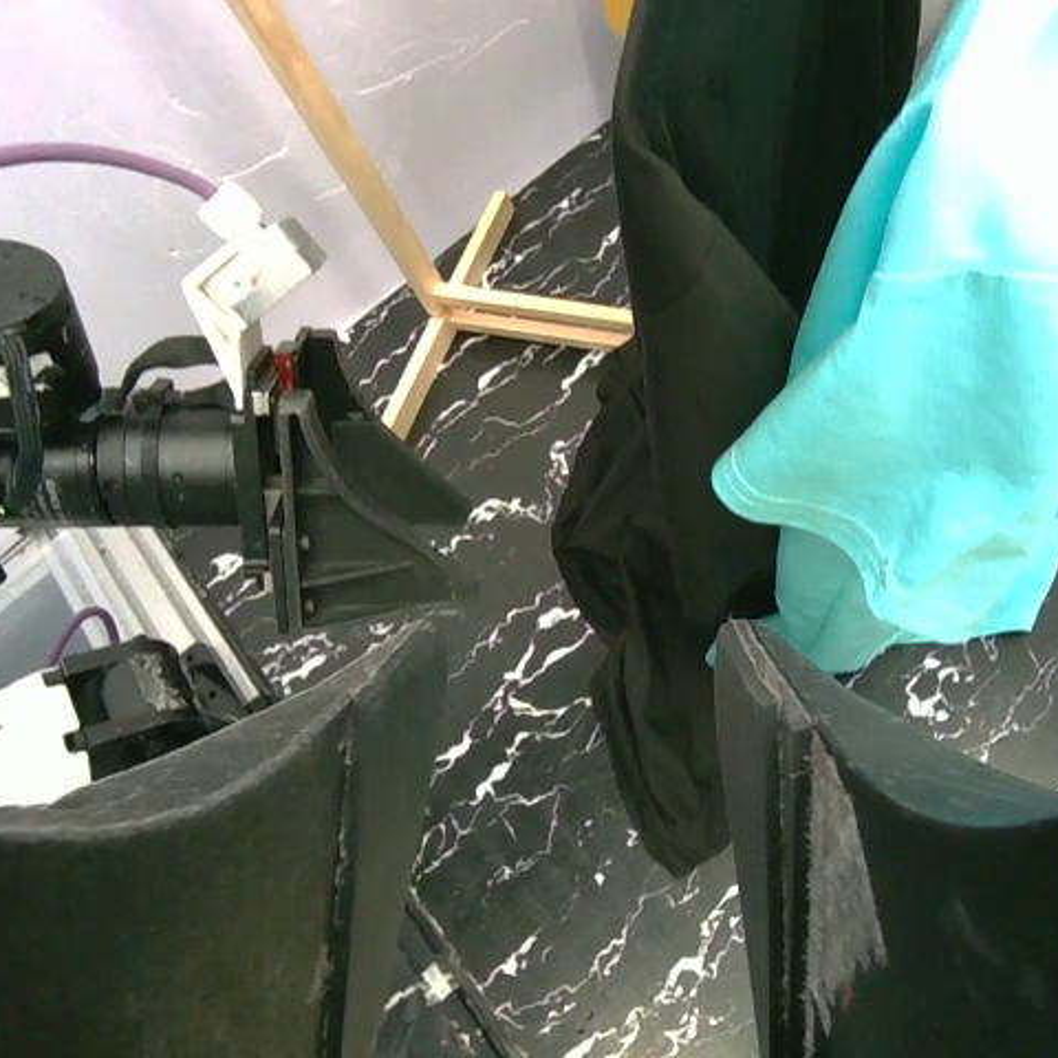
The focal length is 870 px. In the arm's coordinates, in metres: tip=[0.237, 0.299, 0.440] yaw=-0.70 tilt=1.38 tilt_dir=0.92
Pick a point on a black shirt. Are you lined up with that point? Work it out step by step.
Black shirt: pixel (715, 331)
Where the gripper would land if lowered straight down: (768, 892)
Error right in the image ~ 0.023 m (measured in the arm's xy plane; from this camera angle, the point appears left of the landing spot)
Error up in the image ~ 0.124 m
Image right, in the arm's axes = (cos(yaw), sin(yaw)) = (cos(-0.70), sin(-0.70)) = (0.765, -0.644)
Image up, in the arm's axes = (-sin(yaw), cos(yaw)) = (0.644, 0.765)
Move = error right * image right + error up * image up = 0.023 * (0.765, -0.644) + 0.124 * (0.644, 0.765) = (0.097, 0.080) m
Goal = tip + move = (0.237, 0.299) + (0.097, 0.080) = (0.334, 0.379) m
Length of the move = sqrt(0.097**2 + 0.080**2) = 0.126 m
Lined up (within 0.02 m)? 0.126 >= 0.02, so no
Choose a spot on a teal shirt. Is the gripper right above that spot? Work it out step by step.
Teal shirt: pixel (979, 331)
Where the gripper would land if lowered straight down: (768, 892)
Error right in the image ~ 0.090 m
Error up in the image ~ 0.093 m
Image right, in the arm's axes = (cos(yaw), sin(yaw)) = (cos(-0.70), sin(-0.70)) = (0.765, -0.644)
Image up, in the arm's axes = (-sin(yaw), cos(yaw)) = (0.644, 0.765)
Move = error right * image right + error up * image up = 0.090 * (0.765, -0.644) + 0.093 * (0.644, 0.765) = (0.129, 0.013) m
Goal = tip + move = (0.237, 0.299) + (0.129, 0.013) = (0.366, 0.312) m
Length of the move = sqrt(0.129**2 + 0.013**2) = 0.130 m
Lined up (within 0.02 m)? 0.130 >= 0.02, so no
